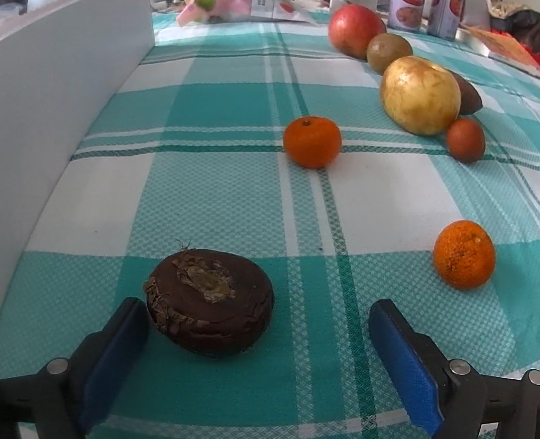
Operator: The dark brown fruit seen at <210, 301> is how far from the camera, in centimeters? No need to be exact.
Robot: 10 cm.
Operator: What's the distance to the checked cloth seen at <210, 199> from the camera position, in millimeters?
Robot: 156 mm.
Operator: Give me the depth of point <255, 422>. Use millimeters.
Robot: 89 mm.
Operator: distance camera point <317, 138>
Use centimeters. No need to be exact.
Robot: 16 cm.
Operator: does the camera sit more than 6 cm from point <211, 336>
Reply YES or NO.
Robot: YES.
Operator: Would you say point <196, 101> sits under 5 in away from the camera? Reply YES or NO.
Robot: NO.
